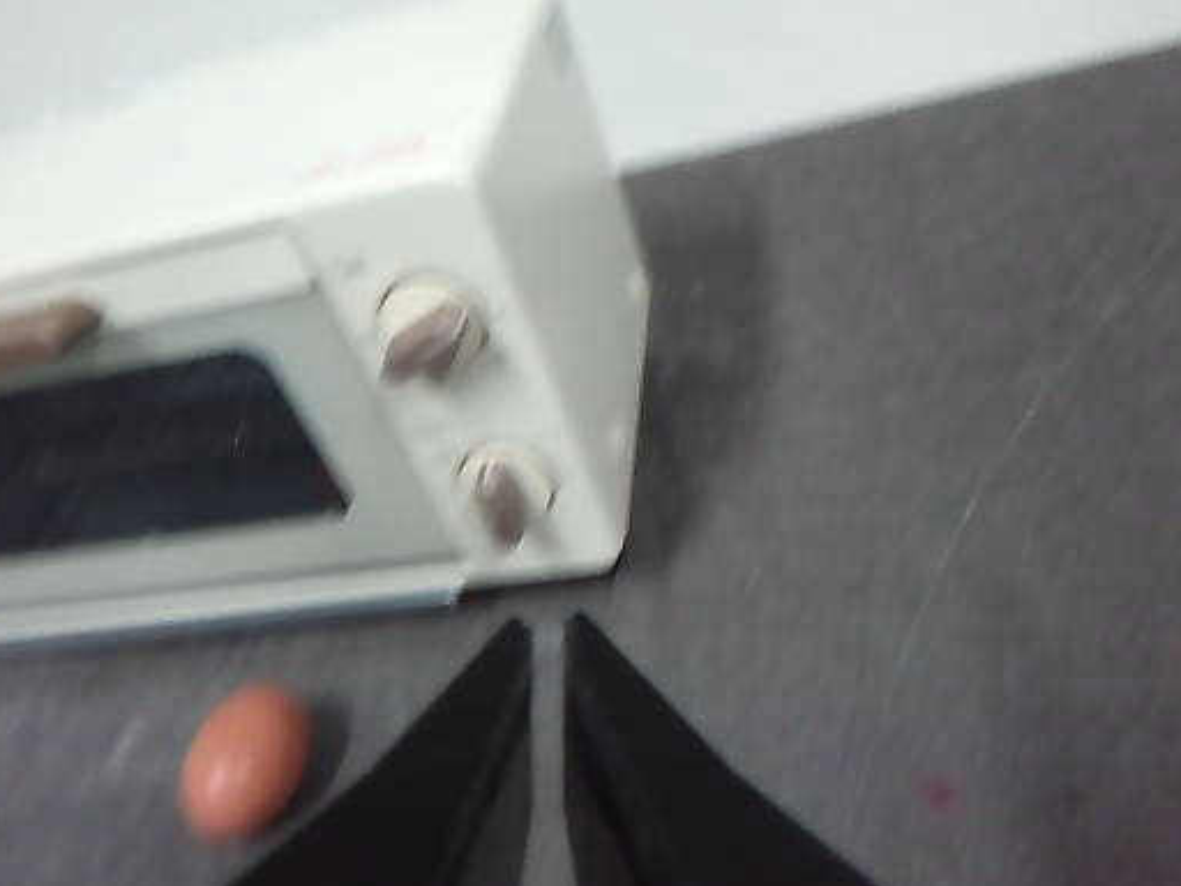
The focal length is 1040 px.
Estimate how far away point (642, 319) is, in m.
0.52
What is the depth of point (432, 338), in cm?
32.6
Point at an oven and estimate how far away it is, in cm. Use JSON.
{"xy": [250, 333], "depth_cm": 35.9}
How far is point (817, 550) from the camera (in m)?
0.42
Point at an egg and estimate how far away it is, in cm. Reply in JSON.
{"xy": [250, 760], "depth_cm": 37.8}
